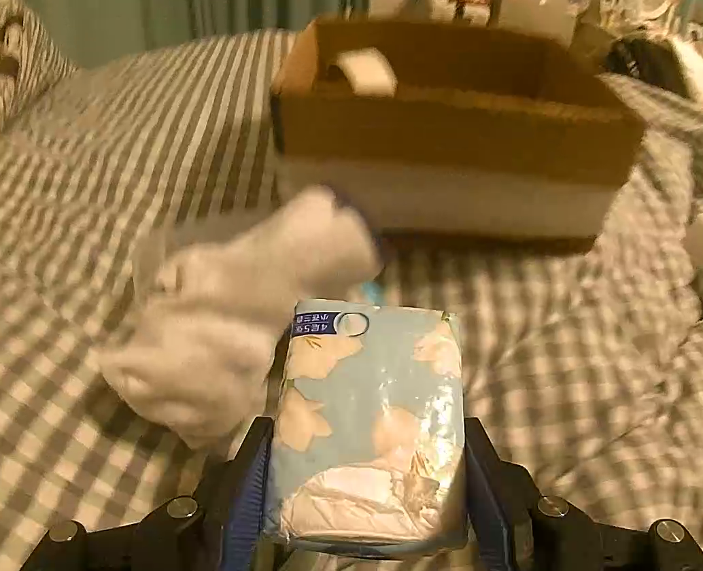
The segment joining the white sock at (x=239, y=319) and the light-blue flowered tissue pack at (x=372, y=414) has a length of 0.09 m.
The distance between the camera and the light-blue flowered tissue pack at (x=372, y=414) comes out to 0.09 m.
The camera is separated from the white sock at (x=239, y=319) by 0.17 m.
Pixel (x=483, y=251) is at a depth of 0.26 m.
